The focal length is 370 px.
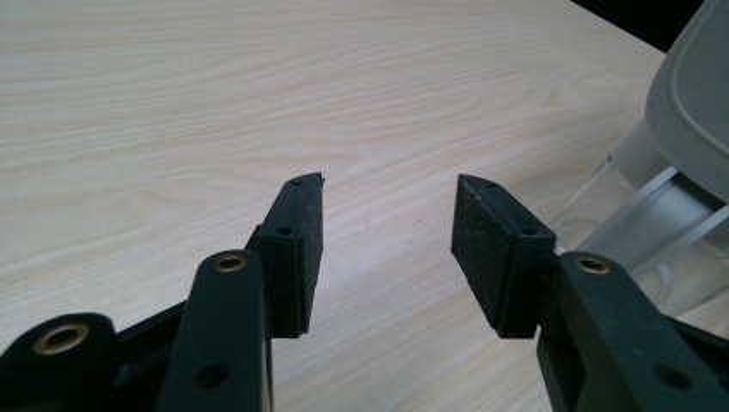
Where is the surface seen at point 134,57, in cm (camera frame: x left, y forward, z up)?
(15.9, 25.7, 10.3)

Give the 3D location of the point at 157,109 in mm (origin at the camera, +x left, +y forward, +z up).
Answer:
(126, 228, 59)

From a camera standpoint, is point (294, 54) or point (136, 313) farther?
point (294, 54)

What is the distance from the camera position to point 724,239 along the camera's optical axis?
133mm

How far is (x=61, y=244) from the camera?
160 mm

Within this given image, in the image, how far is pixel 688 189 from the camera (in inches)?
4.85

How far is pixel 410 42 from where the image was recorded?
36.1 centimetres

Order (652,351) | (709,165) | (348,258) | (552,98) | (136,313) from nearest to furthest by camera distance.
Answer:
(652,351) → (709,165) → (136,313) → (348,258) → (552,98)

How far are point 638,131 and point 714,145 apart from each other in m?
0.041

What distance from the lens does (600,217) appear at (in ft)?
0.560

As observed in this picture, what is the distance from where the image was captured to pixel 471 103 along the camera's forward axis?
308 mm

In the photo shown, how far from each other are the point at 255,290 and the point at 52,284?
5.34 inches

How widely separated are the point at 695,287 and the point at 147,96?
0.992 ft

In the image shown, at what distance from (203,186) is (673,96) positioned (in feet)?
0.659

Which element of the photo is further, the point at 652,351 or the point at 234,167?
the point at 234,167

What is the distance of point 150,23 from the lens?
29.1 centimetres

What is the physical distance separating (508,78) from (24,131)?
36.4cm

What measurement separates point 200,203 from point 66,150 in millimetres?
78

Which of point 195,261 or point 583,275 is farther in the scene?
point 195,261

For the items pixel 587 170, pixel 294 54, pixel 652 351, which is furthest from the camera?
pixel 294 54

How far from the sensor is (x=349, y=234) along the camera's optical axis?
19.5cm

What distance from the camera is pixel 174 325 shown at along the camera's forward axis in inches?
2.76

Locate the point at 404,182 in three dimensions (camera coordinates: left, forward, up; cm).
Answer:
(-2.6, 22.9, 1.4)
